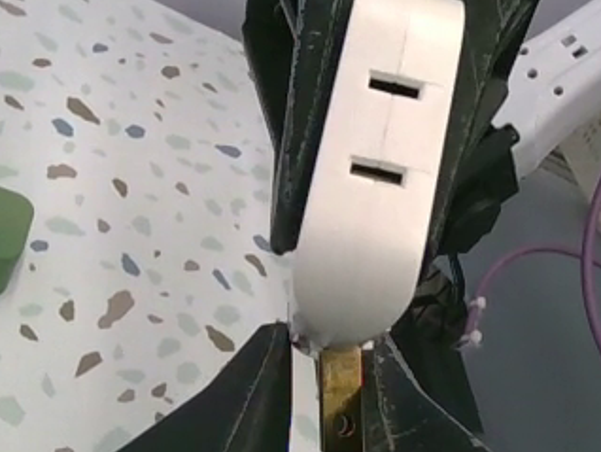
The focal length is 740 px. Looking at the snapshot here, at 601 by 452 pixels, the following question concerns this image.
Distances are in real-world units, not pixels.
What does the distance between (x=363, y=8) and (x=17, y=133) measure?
381 mm

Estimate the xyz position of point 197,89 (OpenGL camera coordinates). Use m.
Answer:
(-0.079, 0.106, -0.583)

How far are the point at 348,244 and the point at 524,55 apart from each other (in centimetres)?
37.6

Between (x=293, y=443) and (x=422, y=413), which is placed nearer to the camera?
(x=422, y=413)

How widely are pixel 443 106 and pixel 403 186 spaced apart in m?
0.01

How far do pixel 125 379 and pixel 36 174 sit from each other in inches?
5.38

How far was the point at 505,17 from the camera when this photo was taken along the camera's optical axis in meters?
0.13

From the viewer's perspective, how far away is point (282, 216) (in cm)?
12.4

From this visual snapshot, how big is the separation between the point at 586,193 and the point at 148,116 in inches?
22.31

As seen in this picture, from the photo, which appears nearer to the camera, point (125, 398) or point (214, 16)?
point (125, 398)

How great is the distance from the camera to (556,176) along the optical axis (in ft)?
2.86

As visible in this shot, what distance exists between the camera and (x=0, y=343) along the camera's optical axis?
349 millimetres

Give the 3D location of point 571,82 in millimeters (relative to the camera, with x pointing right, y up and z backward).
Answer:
(158, 84, -417)

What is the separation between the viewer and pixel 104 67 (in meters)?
0.54

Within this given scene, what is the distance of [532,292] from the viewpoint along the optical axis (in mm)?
647

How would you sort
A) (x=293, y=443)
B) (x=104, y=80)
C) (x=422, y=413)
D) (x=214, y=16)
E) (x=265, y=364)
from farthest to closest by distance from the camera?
(x=214, y=16) > (x=104, y=80) > (x=293, y=443) > (x=265, y=364) > (x=422, y=413)

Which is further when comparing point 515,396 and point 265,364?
point 515,396

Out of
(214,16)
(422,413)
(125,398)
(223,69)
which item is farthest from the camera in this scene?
(214,16)

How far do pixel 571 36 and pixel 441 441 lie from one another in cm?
40.0

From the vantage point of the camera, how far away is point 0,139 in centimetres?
43.6

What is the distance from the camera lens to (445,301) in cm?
50.3

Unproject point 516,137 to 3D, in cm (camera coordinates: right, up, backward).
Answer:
(12.5, 5.1, -41.7)

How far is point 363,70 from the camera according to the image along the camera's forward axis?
0.10 metres
